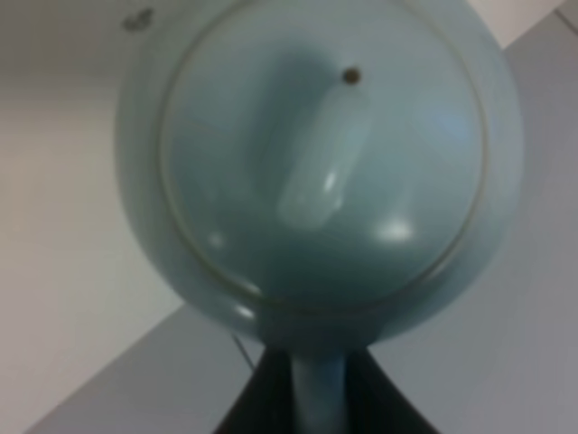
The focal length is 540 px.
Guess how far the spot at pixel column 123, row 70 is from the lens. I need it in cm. 19.8 cm
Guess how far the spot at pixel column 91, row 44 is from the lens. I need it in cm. 18.3 cm
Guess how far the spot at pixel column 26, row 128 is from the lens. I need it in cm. 19.8 cm
